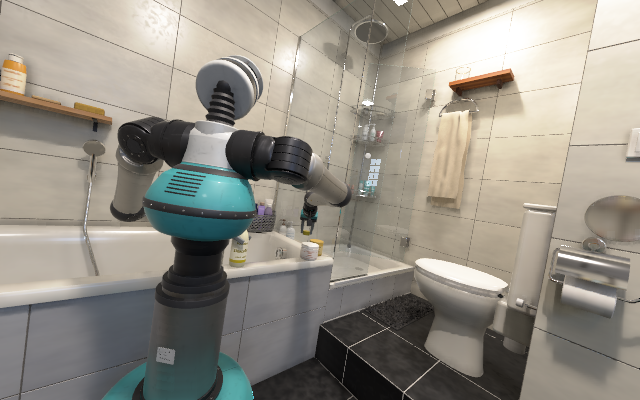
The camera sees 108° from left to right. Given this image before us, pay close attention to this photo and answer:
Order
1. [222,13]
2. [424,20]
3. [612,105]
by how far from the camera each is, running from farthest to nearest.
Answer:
[424,20] > [222,13] > [612,105]

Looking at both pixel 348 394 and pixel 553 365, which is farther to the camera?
pixel 348 394

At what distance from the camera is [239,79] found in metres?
0.545

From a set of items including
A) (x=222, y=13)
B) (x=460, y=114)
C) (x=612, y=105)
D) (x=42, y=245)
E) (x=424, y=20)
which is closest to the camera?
(x=612, y=105)

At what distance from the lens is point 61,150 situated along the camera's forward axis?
1113mm

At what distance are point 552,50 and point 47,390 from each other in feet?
9.153

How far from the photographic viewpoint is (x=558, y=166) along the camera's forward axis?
1422 millimetres

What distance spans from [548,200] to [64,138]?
2642mm

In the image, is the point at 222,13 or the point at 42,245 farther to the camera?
the point at 222,13

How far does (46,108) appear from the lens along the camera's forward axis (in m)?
1.017

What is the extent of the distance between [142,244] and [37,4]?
1.146 meters

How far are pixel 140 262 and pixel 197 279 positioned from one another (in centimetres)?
106.8

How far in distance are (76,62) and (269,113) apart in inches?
39.92

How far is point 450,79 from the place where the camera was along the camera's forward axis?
1.940 metres

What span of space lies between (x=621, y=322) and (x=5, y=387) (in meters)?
1.631

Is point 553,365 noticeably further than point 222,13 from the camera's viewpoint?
No

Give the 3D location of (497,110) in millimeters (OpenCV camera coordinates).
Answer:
(1264, -638, 1678)

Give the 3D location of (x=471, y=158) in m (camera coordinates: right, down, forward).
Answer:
(1.140, -0.312, 1.772)

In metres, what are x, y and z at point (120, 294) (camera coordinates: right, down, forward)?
(-0.612, 0.290, 0.722)

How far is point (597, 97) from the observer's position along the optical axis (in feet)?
2.362

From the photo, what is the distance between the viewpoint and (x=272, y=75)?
5.740ft

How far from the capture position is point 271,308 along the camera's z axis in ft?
3.597

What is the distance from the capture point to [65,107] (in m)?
1.003
